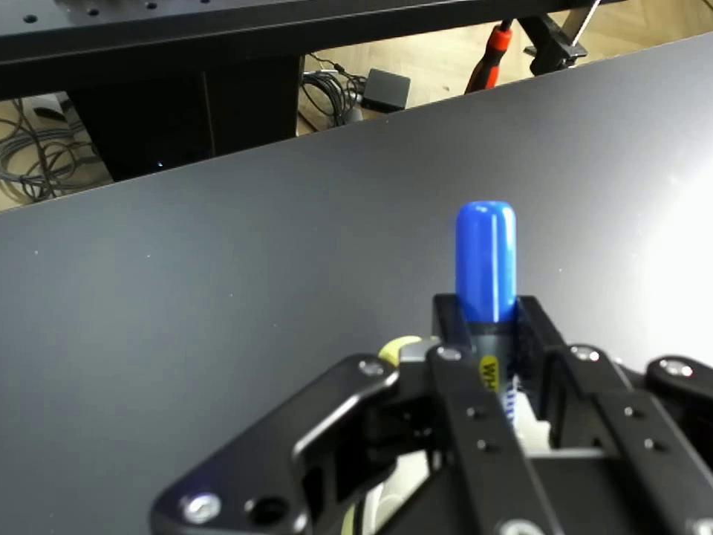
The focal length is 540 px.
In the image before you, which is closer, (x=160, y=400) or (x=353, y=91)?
(x=160, y=400)

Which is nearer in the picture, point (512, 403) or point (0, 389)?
point (512, 403)

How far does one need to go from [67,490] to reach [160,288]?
9.7 cm

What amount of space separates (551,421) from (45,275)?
249 millimetres

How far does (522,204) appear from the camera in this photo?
0.345 meters

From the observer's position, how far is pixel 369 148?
34.9 centimetres

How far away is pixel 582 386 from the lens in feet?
0.364

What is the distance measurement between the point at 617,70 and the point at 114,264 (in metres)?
0.397

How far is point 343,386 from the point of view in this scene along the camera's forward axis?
114 mm

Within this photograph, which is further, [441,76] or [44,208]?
[441,76]

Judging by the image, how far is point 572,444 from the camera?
4.69 inches

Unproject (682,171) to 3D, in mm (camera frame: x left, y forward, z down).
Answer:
(-238, 384, -70)

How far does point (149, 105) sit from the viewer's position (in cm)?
61.5

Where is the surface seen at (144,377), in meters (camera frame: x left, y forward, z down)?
(0.097, 0.259, 0.051)

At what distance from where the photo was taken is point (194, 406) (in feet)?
0.837

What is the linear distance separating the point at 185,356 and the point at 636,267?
27.0cm

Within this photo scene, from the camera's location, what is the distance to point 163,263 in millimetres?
289

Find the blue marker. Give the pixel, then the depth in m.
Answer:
(485,293), 0.163 m
